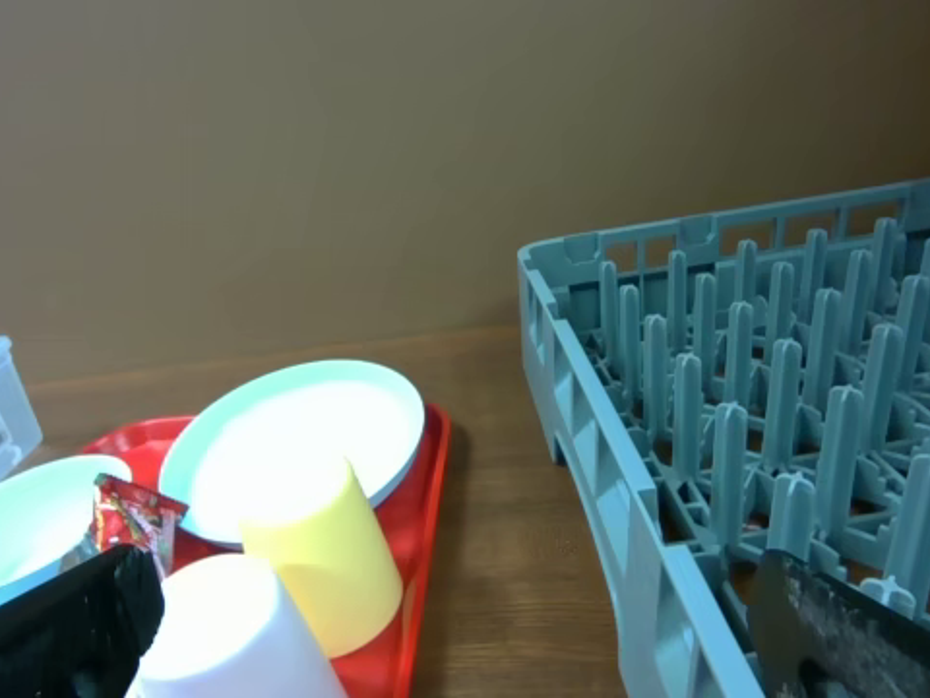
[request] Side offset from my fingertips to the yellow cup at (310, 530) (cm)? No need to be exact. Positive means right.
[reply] -6
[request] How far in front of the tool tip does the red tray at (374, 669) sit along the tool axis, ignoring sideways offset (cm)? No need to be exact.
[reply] 13
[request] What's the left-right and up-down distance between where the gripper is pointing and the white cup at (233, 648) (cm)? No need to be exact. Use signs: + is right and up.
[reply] -7, -11
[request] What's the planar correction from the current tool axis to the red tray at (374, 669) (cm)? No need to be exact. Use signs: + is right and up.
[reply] -4, -19
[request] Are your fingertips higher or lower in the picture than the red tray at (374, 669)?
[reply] higher
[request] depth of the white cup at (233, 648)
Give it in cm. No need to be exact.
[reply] 22
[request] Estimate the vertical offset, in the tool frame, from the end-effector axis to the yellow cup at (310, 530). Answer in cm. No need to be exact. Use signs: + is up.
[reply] -12
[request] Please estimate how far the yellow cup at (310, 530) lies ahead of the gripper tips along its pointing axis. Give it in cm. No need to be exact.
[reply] 15
